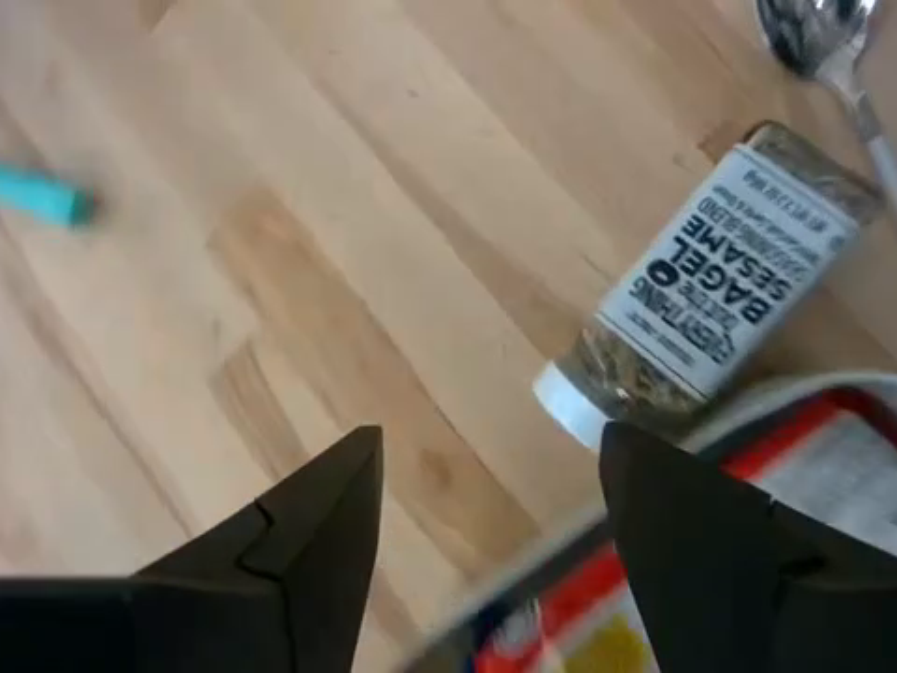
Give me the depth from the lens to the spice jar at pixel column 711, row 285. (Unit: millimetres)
approximately 175 mm

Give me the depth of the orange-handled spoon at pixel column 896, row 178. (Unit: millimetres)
approximately 193 mm

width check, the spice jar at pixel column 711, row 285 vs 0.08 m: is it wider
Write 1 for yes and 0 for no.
0

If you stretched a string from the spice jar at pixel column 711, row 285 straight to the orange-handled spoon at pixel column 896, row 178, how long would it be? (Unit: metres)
approximately 0.080 m

